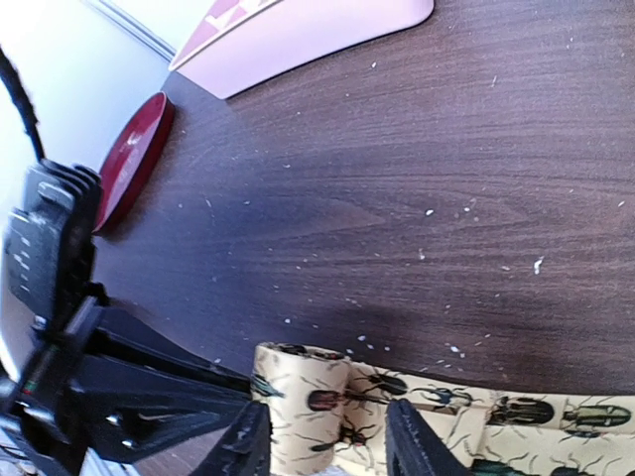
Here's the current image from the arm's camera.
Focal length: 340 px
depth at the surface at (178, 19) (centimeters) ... 60.8
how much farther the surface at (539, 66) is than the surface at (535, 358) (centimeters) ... 4.5
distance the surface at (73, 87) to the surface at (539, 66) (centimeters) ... 81.0
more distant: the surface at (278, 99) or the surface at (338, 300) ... surface at (278, 99)
